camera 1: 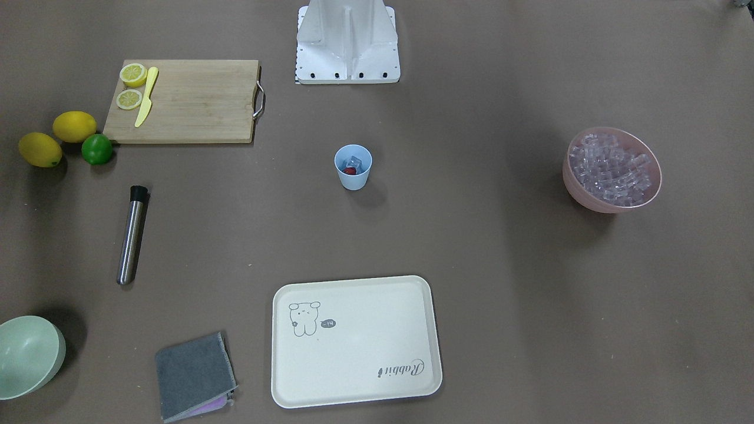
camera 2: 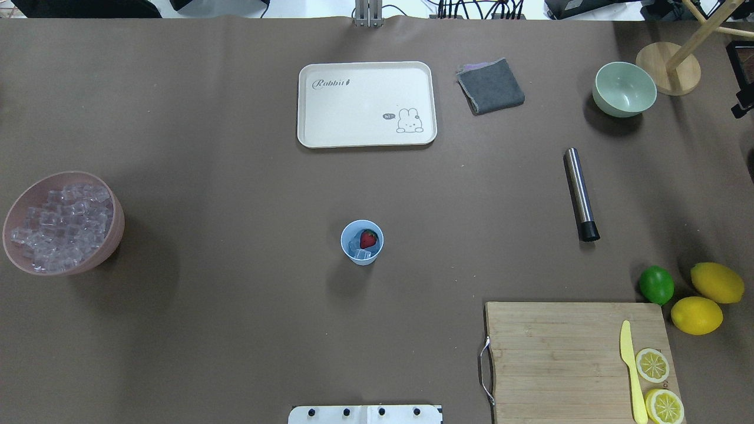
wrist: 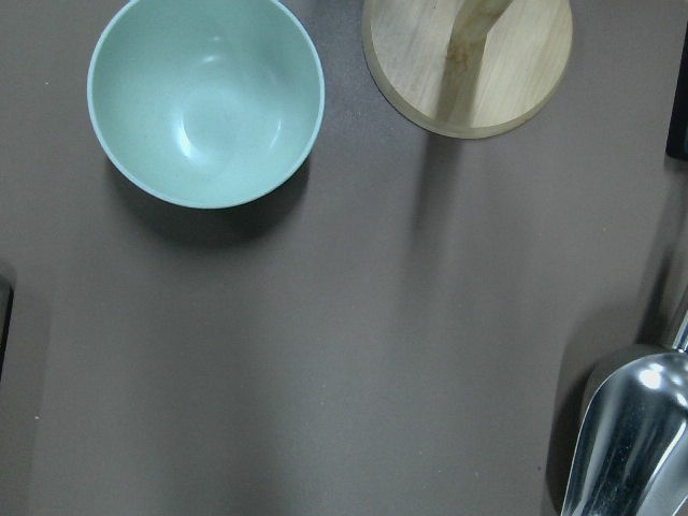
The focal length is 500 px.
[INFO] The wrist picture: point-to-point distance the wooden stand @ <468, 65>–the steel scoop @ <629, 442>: 0.279 m
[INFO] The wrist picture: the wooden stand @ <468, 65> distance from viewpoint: 0.342 m
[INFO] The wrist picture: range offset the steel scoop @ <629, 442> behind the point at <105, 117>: 0.046 m
